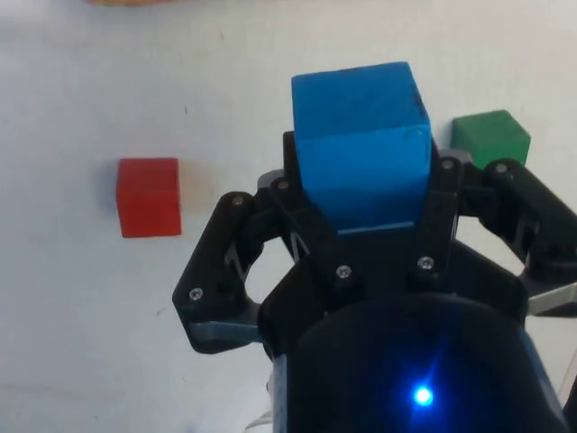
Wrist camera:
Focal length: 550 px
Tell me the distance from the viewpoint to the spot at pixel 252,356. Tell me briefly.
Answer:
The spot at pixel 252,356 sits 0.677 meters from the camera.
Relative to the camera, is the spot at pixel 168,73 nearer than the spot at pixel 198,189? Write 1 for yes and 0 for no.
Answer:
1
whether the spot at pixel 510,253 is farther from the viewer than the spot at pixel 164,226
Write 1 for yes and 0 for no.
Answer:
1
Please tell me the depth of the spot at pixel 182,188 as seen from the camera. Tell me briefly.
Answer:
Seen from the camera, the spot at pixel 182,188 lies at a depth of 0.503 meters.
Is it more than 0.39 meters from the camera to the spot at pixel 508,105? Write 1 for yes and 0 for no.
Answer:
1
